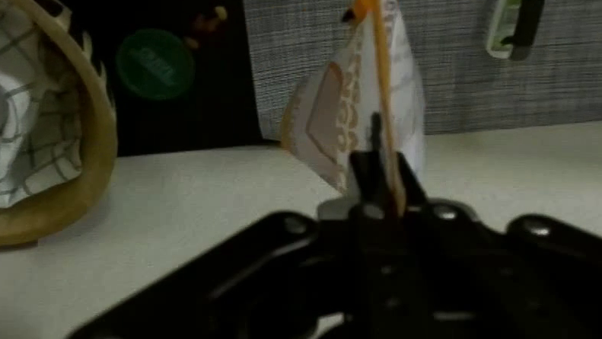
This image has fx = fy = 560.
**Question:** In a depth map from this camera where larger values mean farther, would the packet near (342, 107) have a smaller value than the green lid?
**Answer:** yes

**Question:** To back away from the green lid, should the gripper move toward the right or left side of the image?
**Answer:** right

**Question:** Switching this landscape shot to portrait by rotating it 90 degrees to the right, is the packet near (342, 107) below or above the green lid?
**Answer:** below

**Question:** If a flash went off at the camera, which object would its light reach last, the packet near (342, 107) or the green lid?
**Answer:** the green lid

